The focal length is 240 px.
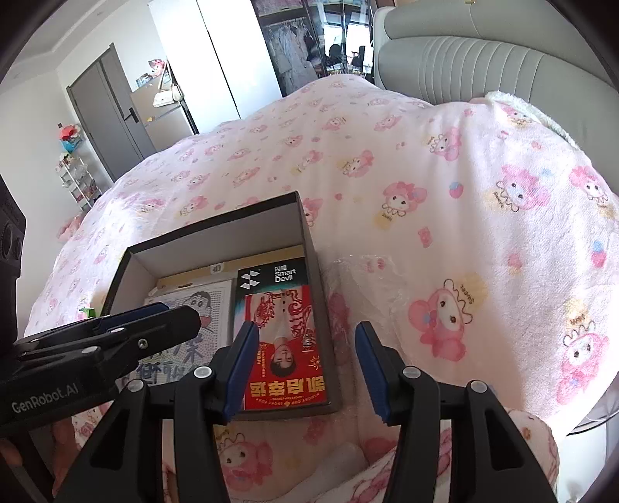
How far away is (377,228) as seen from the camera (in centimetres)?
33.3

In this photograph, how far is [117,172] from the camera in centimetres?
213.4

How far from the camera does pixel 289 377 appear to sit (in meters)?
0.212

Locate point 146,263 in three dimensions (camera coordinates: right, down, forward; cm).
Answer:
(-26.9, -0.1, 33.8)

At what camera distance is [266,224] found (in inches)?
12.33

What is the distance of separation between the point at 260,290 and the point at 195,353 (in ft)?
0.367

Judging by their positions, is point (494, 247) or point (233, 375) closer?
point (233, 375)

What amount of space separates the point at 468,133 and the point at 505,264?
25.3 cm

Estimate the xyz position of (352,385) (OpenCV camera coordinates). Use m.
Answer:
(0.050, 0.130, 0.229)

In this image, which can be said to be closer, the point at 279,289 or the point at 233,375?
the point at 233,375

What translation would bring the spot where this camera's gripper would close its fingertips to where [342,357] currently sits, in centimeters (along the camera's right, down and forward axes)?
(3.9, 6.7, 11.9)

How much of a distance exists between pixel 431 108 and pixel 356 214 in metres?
0.368

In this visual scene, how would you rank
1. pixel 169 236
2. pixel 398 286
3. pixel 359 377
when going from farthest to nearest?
pixel 169 236, pixel 398 286, pixel 359 377

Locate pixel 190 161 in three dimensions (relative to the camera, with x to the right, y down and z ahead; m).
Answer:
(-0.461, -0.406, 0.806)

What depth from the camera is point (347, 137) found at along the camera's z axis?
1.743 feet

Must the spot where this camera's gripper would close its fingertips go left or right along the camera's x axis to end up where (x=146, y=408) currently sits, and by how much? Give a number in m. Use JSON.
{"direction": "left", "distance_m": 0.053}

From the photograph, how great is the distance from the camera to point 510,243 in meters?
0.198

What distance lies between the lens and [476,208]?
0.245 meters

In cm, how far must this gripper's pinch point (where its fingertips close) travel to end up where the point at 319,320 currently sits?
6.0

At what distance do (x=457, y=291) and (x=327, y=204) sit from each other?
0.267 m

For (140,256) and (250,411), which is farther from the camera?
(140,256)

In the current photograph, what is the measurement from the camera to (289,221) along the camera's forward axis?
0.314 m

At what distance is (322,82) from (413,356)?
1.221 meters

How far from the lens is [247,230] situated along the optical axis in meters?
0.315

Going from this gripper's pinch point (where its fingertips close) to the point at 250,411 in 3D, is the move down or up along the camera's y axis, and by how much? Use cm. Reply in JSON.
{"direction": "down", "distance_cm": 10.4}

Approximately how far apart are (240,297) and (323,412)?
16.4 cm

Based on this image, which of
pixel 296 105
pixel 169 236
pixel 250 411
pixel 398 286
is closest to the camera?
pixel 250 411
